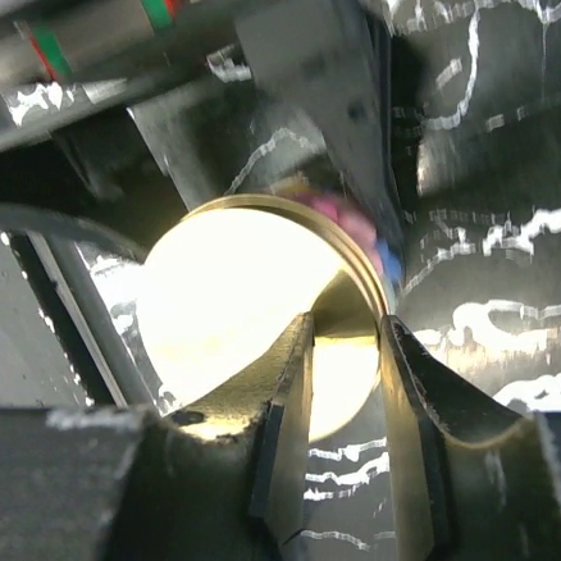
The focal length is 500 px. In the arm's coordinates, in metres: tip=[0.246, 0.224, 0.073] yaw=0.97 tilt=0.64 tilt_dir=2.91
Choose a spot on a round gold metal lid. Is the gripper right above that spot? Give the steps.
Round gold metal lid: at (249, 263)
Going straight down, the gripper lands at: (348, 321)
Error right in the picture ≈ -0.032 m
Error up in the picture ≈ 0.016 m
Picture right, in the arm's axes = (cos(yaw), sin(yaw)) = (cos(0.97), sin(0.97)) = (0.565, 0.825)
Picture up, in the arm's axes = (-sin(yaw), cos(yaw)) = (-0.825, 0.565)
Move = error right * picture right + error up * picture up = -0.032 * (0.565, 0.825) + 0.016 * (-0.825, 0.565) = (-0.031, -0.017) m
Target = tip + move = (0.246, 0.224) + (-0.031, -0.017) = (0.215, 0.207) m
Distance to move = sqrt((-0.031)^2 + (-0.017)^2) = 0.035 m
Lined up (within 0.02 m)? 0.035 >= 0.02, so no
